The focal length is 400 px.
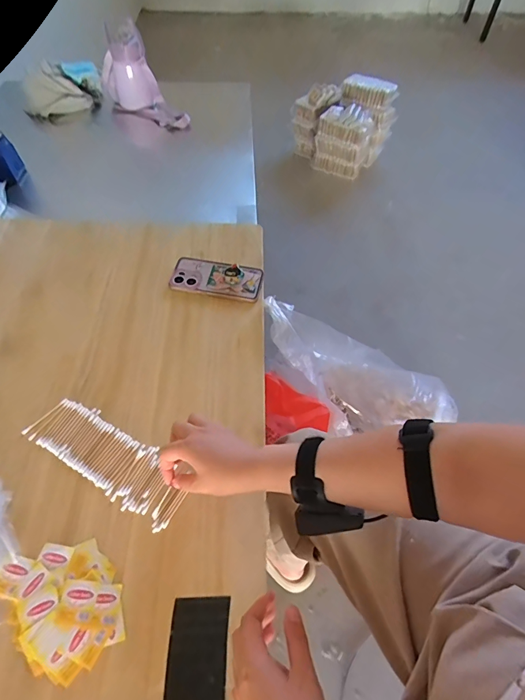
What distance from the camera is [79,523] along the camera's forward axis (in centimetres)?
50.0

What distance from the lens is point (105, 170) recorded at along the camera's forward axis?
1255 mm

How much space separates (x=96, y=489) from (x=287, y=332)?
0.359m

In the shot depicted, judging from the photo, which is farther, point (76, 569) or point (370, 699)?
point (370, 699)

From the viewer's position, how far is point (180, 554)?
0.483 metres

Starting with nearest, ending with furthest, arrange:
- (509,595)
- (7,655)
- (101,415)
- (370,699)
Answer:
(509,595)
(7,655)
(101,415)
(370,699)

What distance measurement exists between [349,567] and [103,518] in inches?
12.25

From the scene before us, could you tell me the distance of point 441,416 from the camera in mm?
1002

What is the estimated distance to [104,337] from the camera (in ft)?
2.123

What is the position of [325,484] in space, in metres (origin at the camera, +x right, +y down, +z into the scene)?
(0.060, 0.129, 0.383)

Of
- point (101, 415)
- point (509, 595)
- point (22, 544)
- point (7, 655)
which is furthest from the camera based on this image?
point (101, 415)

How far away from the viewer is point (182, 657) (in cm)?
43.3

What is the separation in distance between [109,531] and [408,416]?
30.46 inches

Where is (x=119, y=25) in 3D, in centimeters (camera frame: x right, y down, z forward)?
(-36.0, -81.5, 100.1)

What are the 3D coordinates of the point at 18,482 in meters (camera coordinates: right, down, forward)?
(-0.318, 0.173, 0.520)

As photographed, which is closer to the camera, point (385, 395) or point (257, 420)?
point (257, 420)

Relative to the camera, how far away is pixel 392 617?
0.454m

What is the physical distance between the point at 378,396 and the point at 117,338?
0.699 meters

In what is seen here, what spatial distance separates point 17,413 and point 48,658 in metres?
0.304

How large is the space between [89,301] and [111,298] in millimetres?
36

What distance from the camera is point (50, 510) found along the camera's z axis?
50.5 cm

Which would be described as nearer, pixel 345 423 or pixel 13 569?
pixel 13 569

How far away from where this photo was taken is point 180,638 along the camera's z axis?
44.2cm
